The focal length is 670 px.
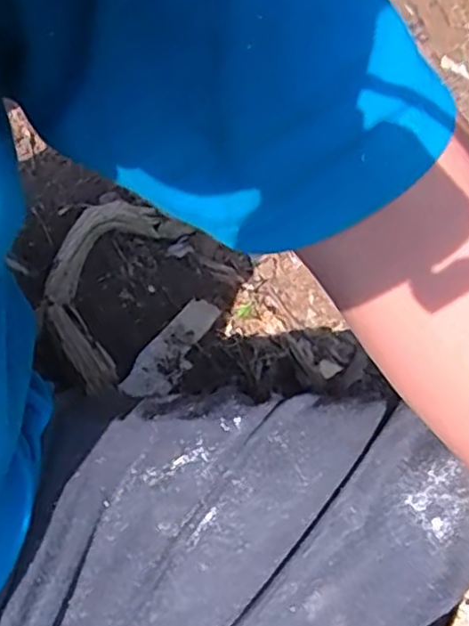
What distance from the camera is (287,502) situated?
1.237 ft

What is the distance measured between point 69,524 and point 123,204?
46.9cm

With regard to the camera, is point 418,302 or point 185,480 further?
point 185,480

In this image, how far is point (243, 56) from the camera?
0.640ft

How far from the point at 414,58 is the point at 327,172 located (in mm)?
52

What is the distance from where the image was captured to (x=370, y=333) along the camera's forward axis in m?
0.265

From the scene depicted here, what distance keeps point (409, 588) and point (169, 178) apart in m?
0.271

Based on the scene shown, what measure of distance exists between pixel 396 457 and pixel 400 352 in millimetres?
154

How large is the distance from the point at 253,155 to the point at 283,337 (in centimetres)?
56.3

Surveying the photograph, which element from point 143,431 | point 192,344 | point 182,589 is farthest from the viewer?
point 192,344

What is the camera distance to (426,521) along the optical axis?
1.246 feet

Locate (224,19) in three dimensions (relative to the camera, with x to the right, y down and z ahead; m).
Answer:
(-0.003, -0.085, 0.188)

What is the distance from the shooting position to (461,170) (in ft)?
0.740

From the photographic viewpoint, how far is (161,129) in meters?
0.211

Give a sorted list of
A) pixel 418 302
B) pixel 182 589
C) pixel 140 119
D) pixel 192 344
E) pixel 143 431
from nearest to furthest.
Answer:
pixel 140 119 < pixel 418 302 < pixel 182 589 < pixel 143 431 < pixel 192 344

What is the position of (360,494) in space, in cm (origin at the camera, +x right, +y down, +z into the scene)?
(7.0, 10.1, 38.3)

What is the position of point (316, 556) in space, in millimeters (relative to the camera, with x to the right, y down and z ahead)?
(44, 130, 370)

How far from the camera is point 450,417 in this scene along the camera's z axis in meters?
0.254

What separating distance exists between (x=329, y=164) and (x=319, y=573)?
0.787 ft

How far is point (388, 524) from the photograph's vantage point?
377 millimetres

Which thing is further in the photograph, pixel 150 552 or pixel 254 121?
pixel 150 552

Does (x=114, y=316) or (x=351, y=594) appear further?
(x=114, y=316)

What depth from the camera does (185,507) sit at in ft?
1.208
